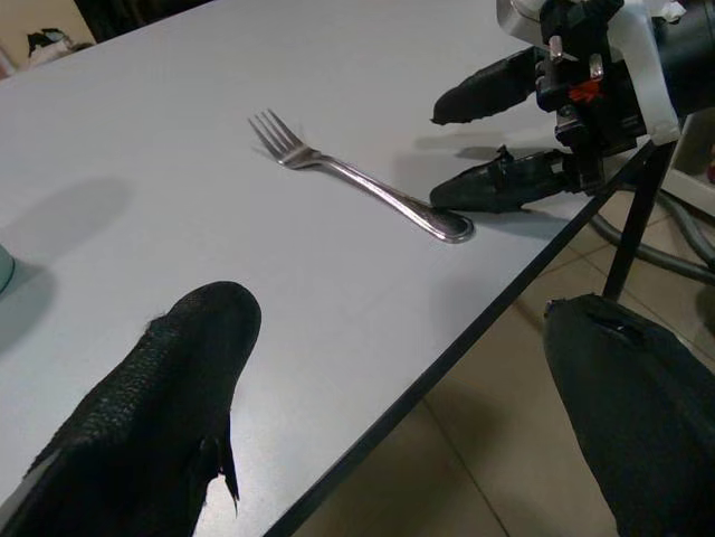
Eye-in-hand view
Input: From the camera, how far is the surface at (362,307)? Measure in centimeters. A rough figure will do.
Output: about 22cm
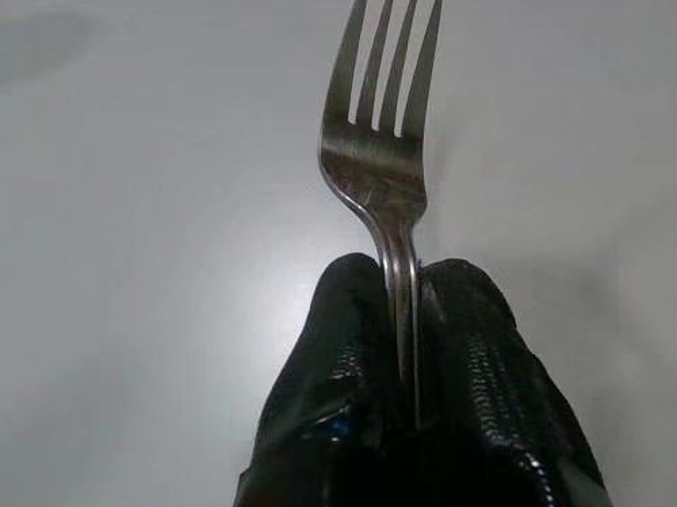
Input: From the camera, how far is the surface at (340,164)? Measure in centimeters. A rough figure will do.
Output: about 12cm
